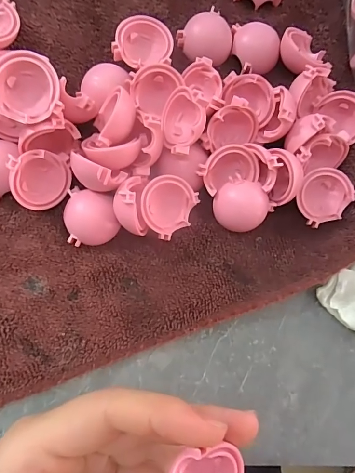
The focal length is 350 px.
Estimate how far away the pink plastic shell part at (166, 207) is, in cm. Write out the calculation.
Opposite edges: (148, 183), (189, 226)
Physical size ≈ 3.1 cm
Size in the image = √((189 - 148)² + (226 - 183)²) = 59 px
Distance from the camera = focal length · physical size / size in the image = 350 · 3.1 / 59 = 18.4 cm
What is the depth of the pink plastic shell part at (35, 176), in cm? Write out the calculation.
Opposite edges: (8, 179), (72, 179)
Physical size ≈ 3.1 cm
Size in the image = 72 - 8 = 64 px
Distance from the camera = focal length · physical size / size in the image = 350 · 3.1 / 64 = 17.0 cm
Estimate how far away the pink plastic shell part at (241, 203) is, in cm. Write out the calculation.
Opposite edges: (238, 174), (238, 232)
Physical size ≈ 3.1 cm
Size in the image = 232 - 174 = 58 px
Distance from the camera = focal length · physical size / size in the image = 350 · 3.1 / 58 = 18.7 cm
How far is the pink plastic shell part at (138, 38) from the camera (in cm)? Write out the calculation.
Opposite edges: (111, 43), (173, 43)
Physical size ≈ 3.4 cm
Size in the image = 173 - 111 = 62 px
Distance from the camera = focal length · physical size / size in the image = 350 · 3.4 / 62 = 19.2 cm
